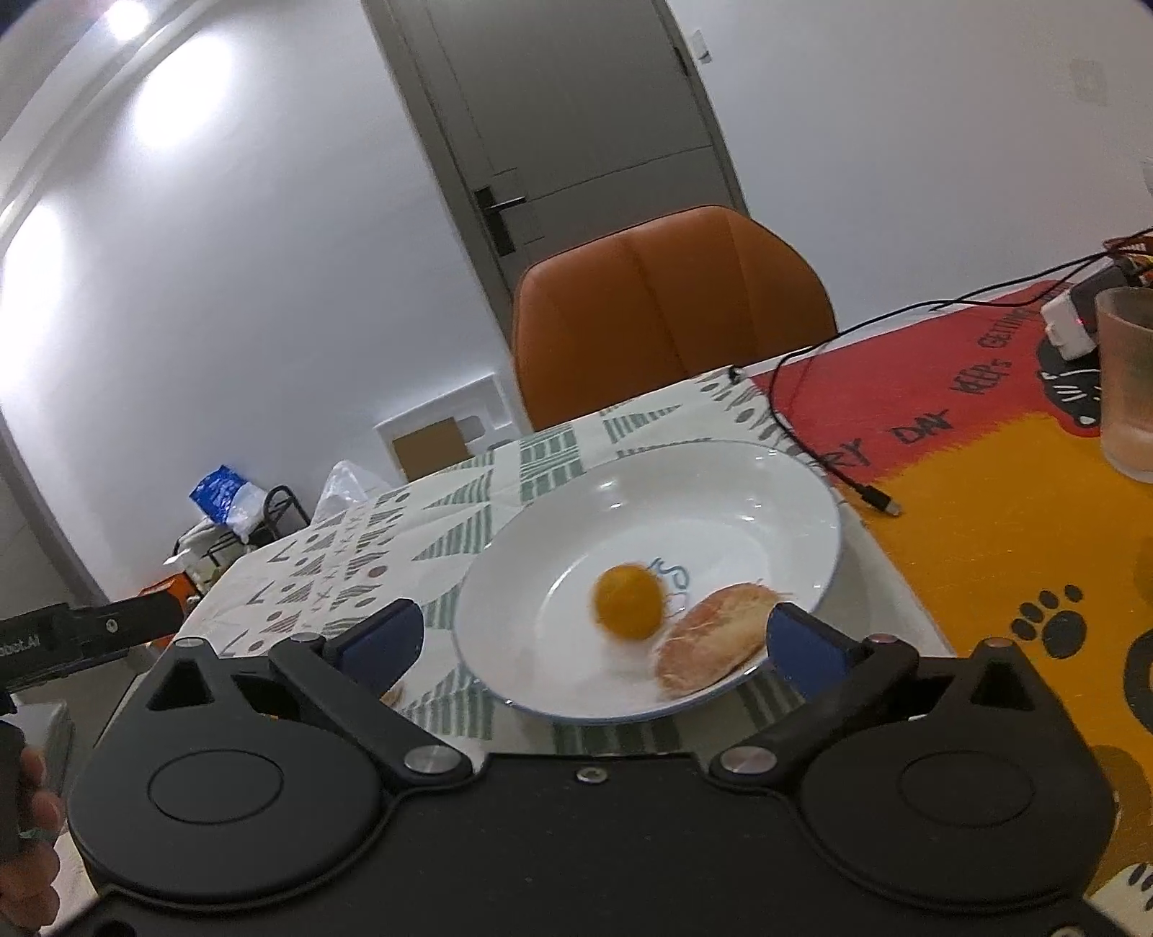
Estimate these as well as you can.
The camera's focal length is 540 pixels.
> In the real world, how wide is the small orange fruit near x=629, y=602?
3.6 cm
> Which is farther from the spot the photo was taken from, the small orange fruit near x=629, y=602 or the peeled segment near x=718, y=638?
the small orange fruit
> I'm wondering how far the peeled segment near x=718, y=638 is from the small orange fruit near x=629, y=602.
4.9 cm
